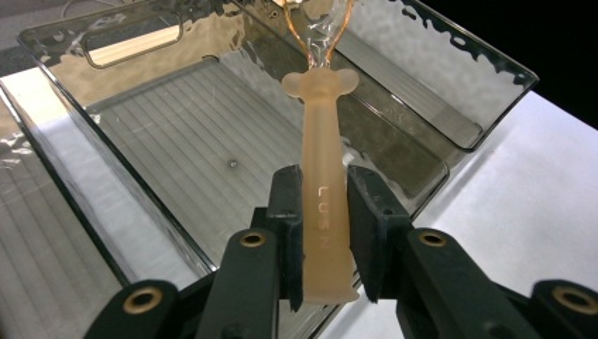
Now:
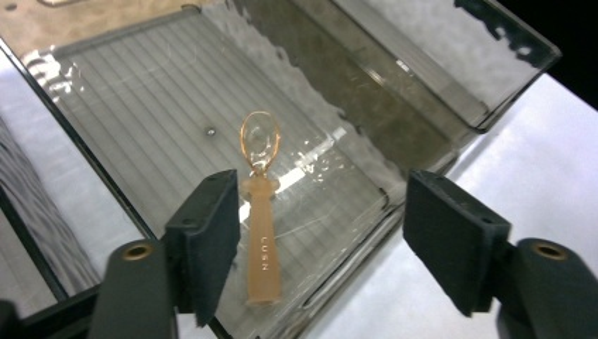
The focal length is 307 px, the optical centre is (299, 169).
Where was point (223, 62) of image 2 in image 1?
[240, 103]
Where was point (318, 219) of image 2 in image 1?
hidden
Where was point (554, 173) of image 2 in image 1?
[550, 184]
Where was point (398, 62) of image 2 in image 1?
[392, 96]
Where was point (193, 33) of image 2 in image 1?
[213, 79]
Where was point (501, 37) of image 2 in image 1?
[486, 65]
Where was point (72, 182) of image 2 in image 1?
[119, 213]
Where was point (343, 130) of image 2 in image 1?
[350, 156]
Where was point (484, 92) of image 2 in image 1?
[477, 114]
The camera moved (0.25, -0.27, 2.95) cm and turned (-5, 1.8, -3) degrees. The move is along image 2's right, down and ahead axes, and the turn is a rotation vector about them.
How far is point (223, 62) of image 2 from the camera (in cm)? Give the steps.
In image 1: (240, 103)
Lens distortion: small
Without the rotation = (240, 103) rotated by (5, -1.8, 3) degrees = (233, 70)
Parallax in x = 233 - 223 = 10 px
Pixels from centre = 233 - 299 = -66 px
Depth = (focal length · move right - pixels from centre · move ahead) / parallax = (307 · 0.25 - (-66) · 2.95) / 10 = (76.75 - (-194.7)) / 10 = 271.45 / 10 = 27.1 cm
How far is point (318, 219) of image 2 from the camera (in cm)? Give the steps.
In image 1: hidden, so can't triangulate
Depth by eye ≈ 21.5 cm
